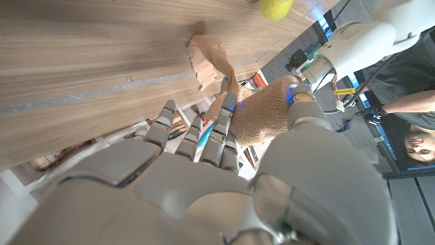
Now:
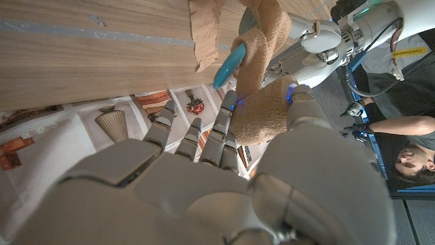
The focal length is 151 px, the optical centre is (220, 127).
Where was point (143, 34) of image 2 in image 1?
[157, 77]
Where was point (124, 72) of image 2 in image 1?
[142, 105]
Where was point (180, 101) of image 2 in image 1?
[187, 116]
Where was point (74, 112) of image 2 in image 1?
[105, 143]
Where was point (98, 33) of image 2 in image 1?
[126, 85]
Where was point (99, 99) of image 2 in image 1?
[122, 128]
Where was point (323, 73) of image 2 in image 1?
hidden
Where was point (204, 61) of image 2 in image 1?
[205, 82]
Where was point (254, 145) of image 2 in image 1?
[258, 146]
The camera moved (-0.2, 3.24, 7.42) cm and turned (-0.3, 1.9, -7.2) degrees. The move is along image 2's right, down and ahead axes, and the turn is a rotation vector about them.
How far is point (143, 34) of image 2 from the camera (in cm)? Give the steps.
Same point in image 1: (157, 77)
Lens distortion: small, but non-square pixels can throw off triangulation
Estimated depth ~ 29.7 cm
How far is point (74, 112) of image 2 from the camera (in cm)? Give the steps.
Same point in image 1: (105, 143)
Lens distortion: small
Corrected for the turn = (105, 143) rotated by (0.3, -1.9, 7.2) degrees = (96, 127)
Disparity in x = 96 - 74 = 22 px
Pixels from centre = 96 - 220 = -124 px
Depth = (focal length * move right - pixels from centre * move ahead) / disparity = (151 * (-0.2) - (-124) * 7.42) / 22 = (-30.2 - (-920.08)) / 22 = 889.88 / 22 = 40.4 cm
